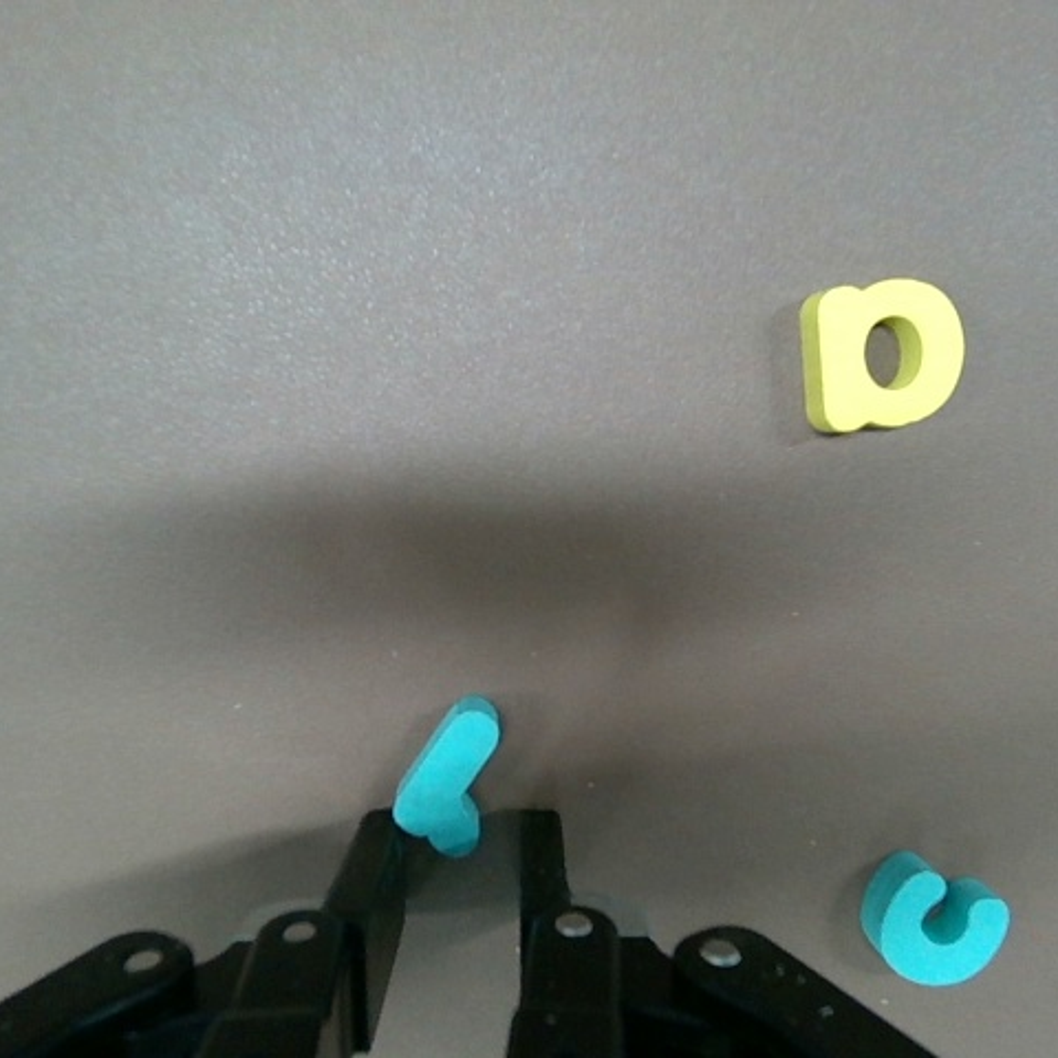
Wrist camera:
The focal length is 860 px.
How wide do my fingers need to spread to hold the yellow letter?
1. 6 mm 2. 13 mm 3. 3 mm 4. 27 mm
4
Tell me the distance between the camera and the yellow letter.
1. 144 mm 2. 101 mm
1
